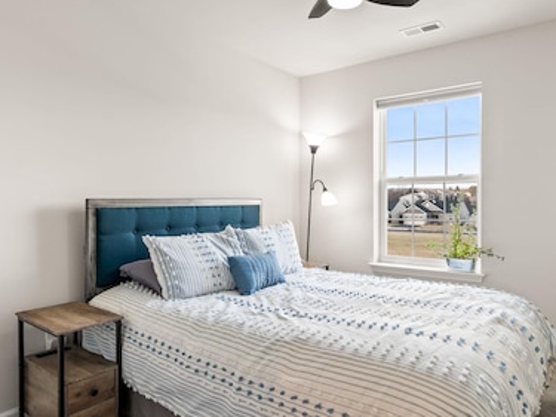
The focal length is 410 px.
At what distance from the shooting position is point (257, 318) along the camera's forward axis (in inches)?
81.6

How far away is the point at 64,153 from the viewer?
2616 mm

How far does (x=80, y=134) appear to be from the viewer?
2.70 meters

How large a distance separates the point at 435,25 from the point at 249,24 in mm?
1448

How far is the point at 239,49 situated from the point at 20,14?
179 centimetres

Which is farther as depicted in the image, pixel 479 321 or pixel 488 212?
pixel 488 212

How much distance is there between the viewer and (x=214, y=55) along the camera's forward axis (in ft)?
11.7

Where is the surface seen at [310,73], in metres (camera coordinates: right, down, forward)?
(0.36, -1.46, 4.43)

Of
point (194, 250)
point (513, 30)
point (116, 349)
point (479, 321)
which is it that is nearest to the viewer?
point (479, 321)

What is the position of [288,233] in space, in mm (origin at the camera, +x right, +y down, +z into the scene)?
(91, 204, 3393)

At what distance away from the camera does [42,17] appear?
2510 millimetres

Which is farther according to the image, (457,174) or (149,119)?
(457,174)

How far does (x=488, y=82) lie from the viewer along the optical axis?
11.0 feet

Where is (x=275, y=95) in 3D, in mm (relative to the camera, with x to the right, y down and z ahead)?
(-23, -1168, 4262)

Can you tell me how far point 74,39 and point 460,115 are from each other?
309cm

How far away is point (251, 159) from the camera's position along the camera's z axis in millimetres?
3990

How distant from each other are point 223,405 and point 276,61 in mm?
3236

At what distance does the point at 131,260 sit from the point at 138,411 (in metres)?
0.93

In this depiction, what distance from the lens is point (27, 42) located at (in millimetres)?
2450

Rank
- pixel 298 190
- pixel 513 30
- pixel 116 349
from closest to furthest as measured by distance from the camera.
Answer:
pixel 116 349 → pixel 513 30 → pixel 298 190

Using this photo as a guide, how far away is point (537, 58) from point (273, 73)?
2.35 meters

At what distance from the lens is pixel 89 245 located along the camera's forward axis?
262 centimetres

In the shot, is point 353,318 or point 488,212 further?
point 488,212
